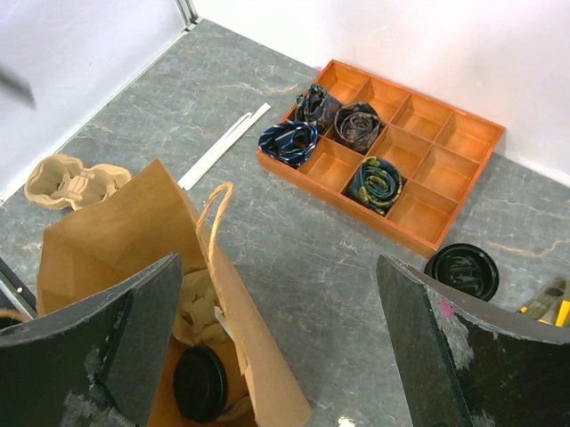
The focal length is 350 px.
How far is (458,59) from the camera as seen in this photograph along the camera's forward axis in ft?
1.80

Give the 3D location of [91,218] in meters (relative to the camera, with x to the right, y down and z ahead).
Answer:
(-0.180, 0.004, 0.325)

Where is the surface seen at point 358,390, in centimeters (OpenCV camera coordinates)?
(10.8, 25.3, 49.6)

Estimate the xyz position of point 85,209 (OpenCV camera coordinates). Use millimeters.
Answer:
(-179, -4, 314)

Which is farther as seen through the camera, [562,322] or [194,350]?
[562,322]

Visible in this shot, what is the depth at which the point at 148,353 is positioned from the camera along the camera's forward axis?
4.41 inches

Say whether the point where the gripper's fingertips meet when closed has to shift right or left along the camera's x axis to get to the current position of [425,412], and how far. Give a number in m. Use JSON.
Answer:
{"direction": "right", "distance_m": 0.044}

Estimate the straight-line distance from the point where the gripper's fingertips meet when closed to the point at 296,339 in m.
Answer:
0.42

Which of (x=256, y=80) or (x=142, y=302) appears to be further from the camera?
(x=256, y=80)

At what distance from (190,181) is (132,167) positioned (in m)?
0.14

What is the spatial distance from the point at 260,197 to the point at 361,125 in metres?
0.22

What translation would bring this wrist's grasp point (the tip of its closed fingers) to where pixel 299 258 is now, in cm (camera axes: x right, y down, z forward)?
(2.9, 5.3, 43.9)

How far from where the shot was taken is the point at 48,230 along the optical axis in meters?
0.31

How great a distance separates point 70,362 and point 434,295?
3.54 inches

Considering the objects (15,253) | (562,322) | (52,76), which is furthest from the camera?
(52,76)

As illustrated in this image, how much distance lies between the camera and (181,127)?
0.74m

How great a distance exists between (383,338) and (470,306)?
0.47 meters

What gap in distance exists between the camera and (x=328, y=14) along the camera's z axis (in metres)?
0.64

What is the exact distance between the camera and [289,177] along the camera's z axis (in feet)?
2.08

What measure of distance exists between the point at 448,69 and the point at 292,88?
30.8cm

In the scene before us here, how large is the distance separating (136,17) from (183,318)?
71.0 centimetres

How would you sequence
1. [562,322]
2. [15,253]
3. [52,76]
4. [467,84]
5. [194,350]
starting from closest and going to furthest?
[194,350] → [562,322] → [467,84] → [15,253] → [52,76]

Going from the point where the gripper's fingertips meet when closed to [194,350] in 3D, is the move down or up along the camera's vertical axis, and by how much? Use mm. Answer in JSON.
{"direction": "down", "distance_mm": 152}

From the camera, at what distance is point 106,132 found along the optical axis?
0.76 metres

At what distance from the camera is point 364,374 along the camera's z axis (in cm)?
50.3

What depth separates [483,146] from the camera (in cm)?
62.0

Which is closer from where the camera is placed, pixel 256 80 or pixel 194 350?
pixel 194 350
